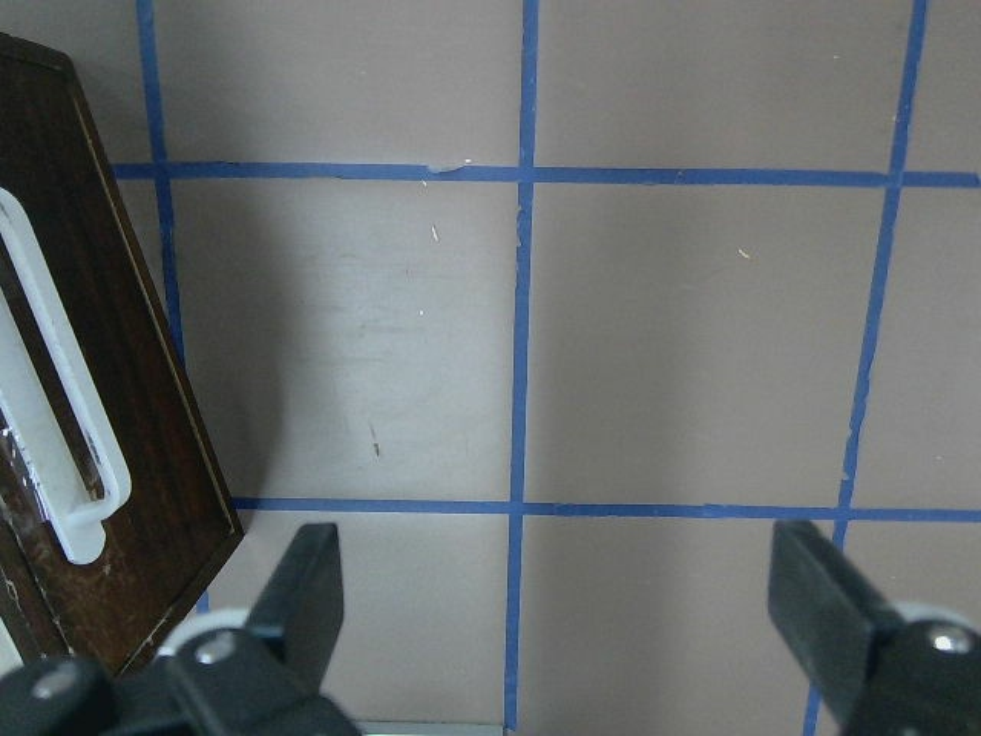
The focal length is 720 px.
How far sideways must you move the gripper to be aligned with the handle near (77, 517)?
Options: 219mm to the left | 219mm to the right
219mm to the left
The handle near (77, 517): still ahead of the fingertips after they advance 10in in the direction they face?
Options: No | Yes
No
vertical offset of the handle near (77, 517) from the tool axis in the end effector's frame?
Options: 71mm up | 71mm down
71mm down
